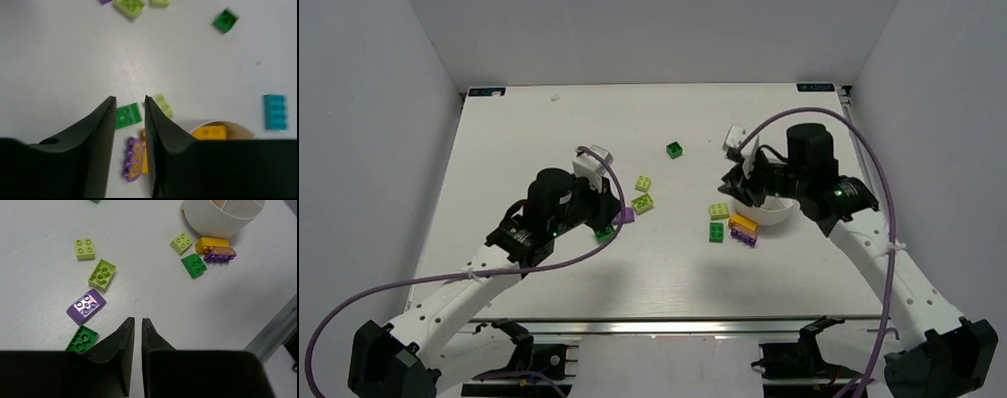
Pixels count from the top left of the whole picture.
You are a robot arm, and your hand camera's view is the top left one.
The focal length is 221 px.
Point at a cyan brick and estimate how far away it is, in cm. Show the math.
Location: (275, 111)
Edge pixels: (274, 95), (276, 130)
Size in pixels = sqrt((276 - 274)^2 + (130 - 95)^2) = 35 px
True size ≈ 6.3 cm
Depth = focal length * true size / size in pixels = 221 * 6.3 / 35 = 39.8 cm
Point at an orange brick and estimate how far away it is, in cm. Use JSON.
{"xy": [209, 133], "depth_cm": 29.9}
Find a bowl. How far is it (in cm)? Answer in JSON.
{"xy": [239, 129], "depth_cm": 30.3}
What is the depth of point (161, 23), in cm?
40.6
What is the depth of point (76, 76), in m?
0.363
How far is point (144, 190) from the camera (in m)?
0.350
